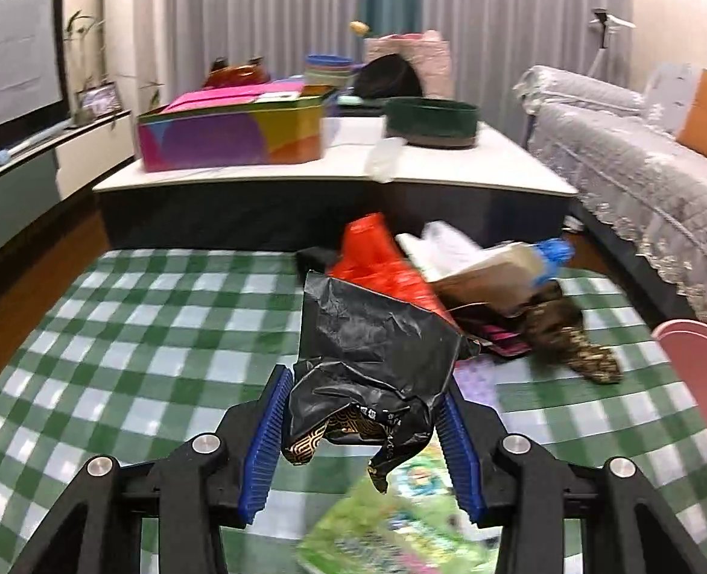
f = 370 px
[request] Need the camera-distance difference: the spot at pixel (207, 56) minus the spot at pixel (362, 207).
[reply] 143.6 centimeters.
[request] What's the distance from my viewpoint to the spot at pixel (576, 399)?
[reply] 25.5 centimeters.
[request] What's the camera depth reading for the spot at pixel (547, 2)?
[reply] 151.2 centimeters.
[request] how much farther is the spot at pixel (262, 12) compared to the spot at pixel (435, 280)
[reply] 139.1 centimeters.
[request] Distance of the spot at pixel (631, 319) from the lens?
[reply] 32.9 centimeters.
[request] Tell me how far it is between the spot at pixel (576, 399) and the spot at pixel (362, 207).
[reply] 28.3 centimeters.
